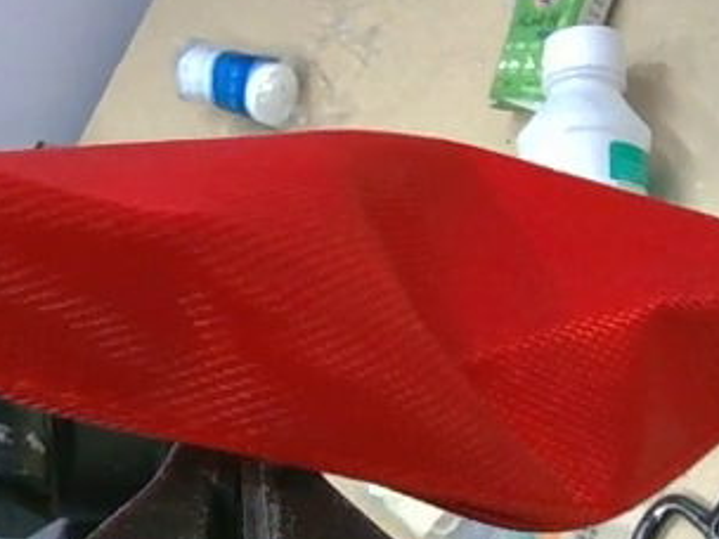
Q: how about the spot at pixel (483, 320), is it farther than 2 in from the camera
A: Yes
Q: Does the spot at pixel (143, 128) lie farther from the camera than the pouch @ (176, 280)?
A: Yes
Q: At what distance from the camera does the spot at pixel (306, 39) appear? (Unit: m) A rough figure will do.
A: The camera is separated from the spot at pixel (306, 39) by 0.55 m.
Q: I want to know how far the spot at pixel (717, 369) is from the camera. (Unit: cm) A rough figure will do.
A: In camera coordinates, the spot at pixel (717, 369) has a depth of 15 cm.
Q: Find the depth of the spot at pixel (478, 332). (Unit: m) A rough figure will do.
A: The range from the camera to the spot at pixel (478, 332) is 0.13 m.
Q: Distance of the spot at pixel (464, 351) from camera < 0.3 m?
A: Yes
